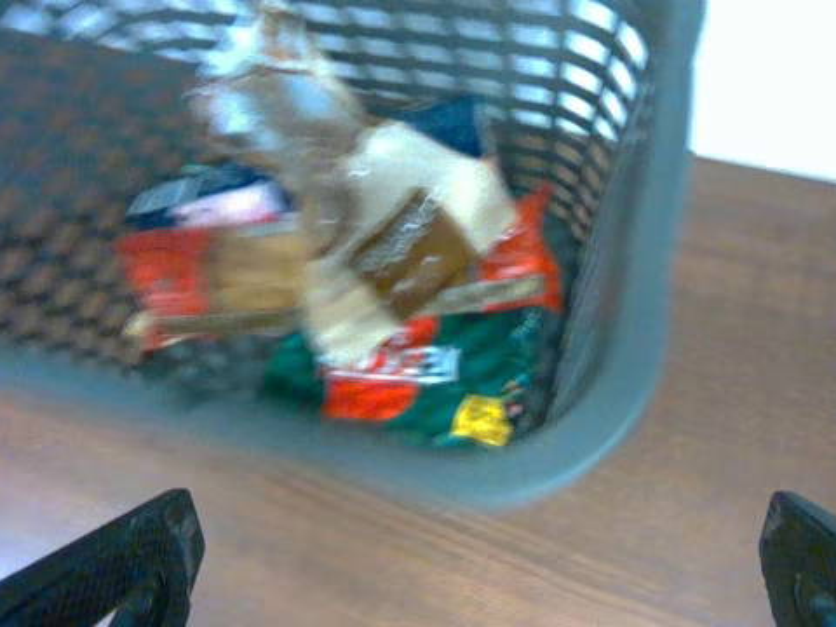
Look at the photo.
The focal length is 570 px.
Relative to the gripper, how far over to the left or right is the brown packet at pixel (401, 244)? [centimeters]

6.1 centimetres left

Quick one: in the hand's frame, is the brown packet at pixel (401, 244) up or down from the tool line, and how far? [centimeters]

5.6 centimetres down

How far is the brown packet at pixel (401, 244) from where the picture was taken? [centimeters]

approximately 41.2 centimetres

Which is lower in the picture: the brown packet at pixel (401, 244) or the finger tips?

the finger tips

